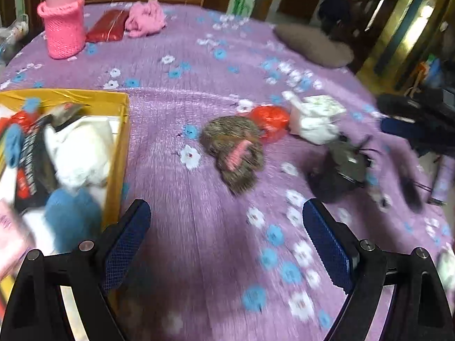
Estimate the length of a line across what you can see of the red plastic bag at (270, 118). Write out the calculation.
Actual size ≈ 4.7 cm
Edges: (263, 105), (281, 138)
Size in the image = √((281 - 263)² + (138 - 105)²) = 38 px
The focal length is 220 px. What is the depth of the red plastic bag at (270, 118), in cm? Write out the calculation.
Distance = focal length · actual size / size in the image = 220 · 4.7 / 38 = 27.2 cm
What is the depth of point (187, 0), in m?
0.938
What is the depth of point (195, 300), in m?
0.137
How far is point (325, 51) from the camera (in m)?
0.500
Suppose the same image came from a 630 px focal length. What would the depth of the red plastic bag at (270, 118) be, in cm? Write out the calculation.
Distance = focal length · actual size / size in the image = 630 · 4.7 / 38 = 77.9 cm
